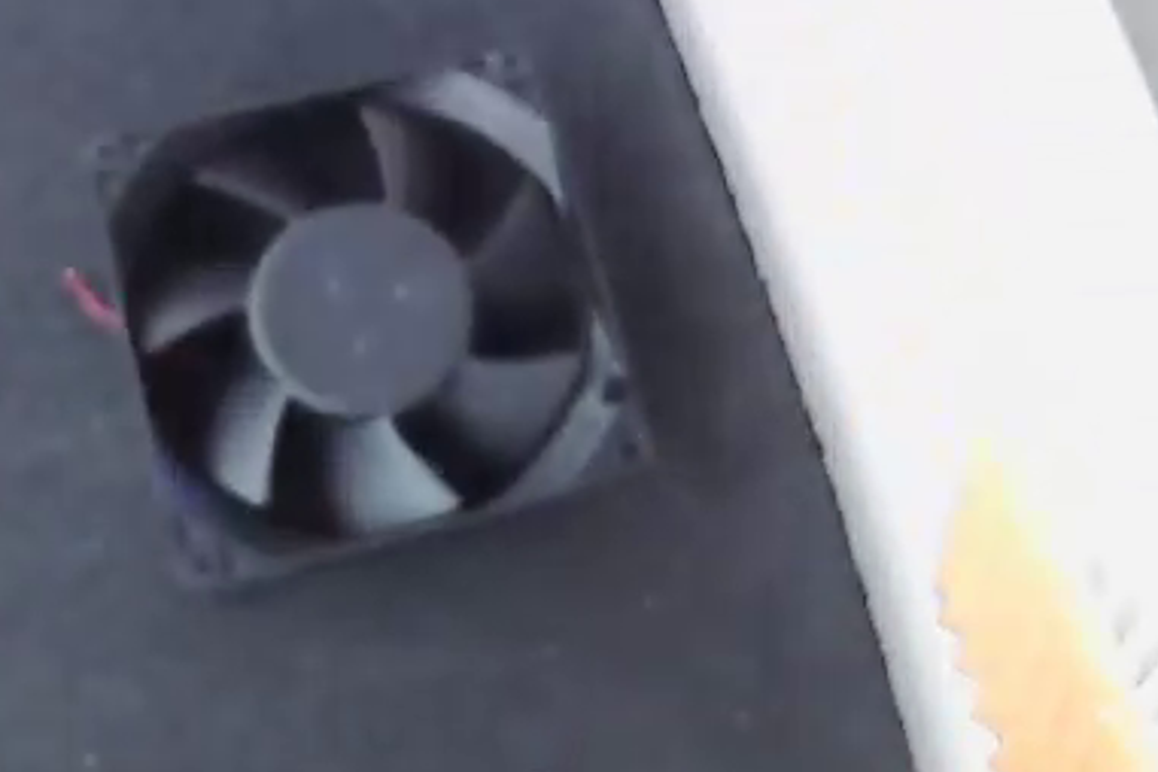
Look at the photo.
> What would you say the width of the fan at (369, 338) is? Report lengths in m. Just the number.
0.089
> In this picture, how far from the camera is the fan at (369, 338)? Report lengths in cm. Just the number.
31.9
